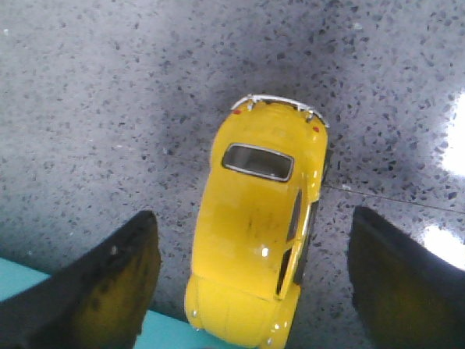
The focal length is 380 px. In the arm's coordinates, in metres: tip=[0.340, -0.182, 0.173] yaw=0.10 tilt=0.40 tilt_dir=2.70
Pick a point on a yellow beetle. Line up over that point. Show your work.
Yellow beetle: pixel (267, 163)
Spot straight below the gripper: (262, 238)
Error right in the picture ≈ -0.002 m
Error up in the picture ≈ 0.024 m
Picture right, in the arm's axes = (cos(yaw), sin(yaw)) = (cos(0.10), sin(0.10)) = (0.995, 0.100)
Picture up, in the arm's axes = (-sin(yaw), cos(yaw)) = (-0.100, 0.995)
Move = error right · picture right + error up · picture up = -0.002 · (0.995, 0.100) + 0.024 · (-0.100, 0.995) = (-0.004, 0.024) m
Goal = tip + move = (0.340, -0.182) + (-0.004, 0.024) = (0.336, -0.158) m
Length of the move = √((-0.004)² + 0.024²) = 0.024 m
Lined up to begin with (within 0.02 m)? 0.024 ≥ 0.02, so no
